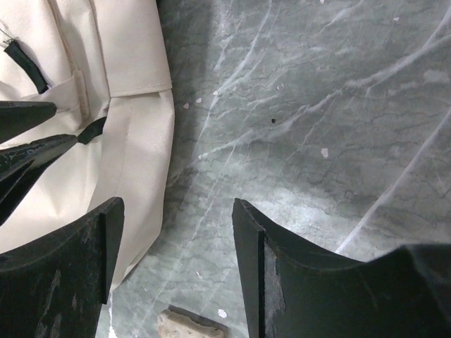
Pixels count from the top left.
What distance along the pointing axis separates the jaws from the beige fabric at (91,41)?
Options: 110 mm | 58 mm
110 mm
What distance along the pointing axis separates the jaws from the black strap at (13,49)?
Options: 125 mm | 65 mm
125 mm
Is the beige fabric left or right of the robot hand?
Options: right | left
left
